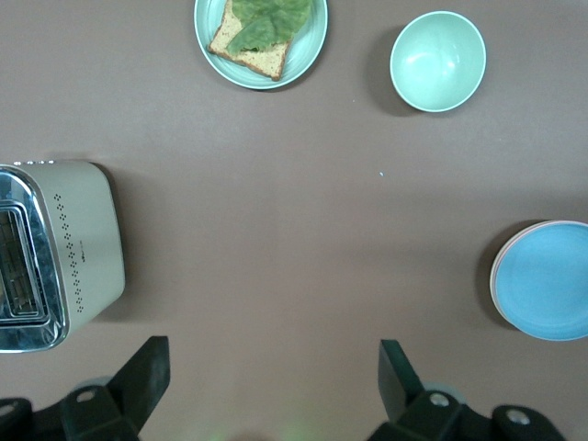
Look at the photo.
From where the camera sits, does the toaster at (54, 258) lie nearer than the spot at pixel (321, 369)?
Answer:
Yes
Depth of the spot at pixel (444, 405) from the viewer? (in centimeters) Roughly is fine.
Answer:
Roughly 10 centimeters.
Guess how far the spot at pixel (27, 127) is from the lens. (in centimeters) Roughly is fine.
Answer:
Approximately 59 centimeters.
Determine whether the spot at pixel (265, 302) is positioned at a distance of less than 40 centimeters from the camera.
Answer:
No
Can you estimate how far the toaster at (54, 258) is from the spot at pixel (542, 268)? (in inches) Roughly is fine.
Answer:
roughly 29 inches
